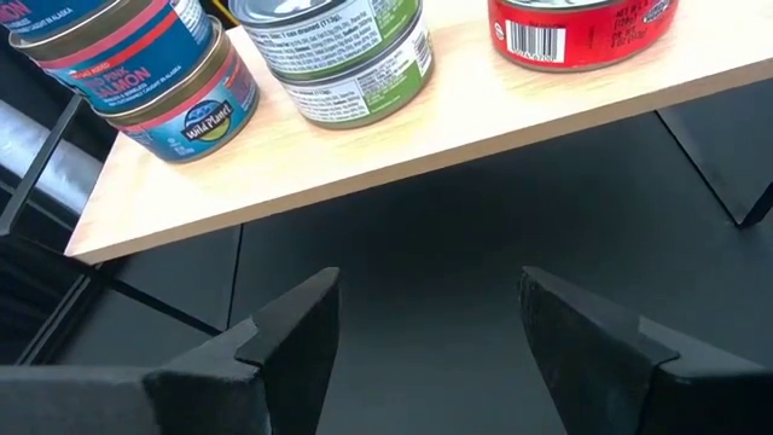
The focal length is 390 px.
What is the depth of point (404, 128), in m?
0.197
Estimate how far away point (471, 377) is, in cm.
26.4
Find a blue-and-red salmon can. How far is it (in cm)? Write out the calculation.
Location: (118, 56)
Edge pixels: (55, 76), (211, 26)
Apparent size = sqrt((211 - 55)^2 + (76 - 26)^2) = 164 px
Physical size ≈ 7.8 cm
Distance = focal length * physical size / apparent size = 390 * 7.8 / 164 = 18.5 cm
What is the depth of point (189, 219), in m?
0.211
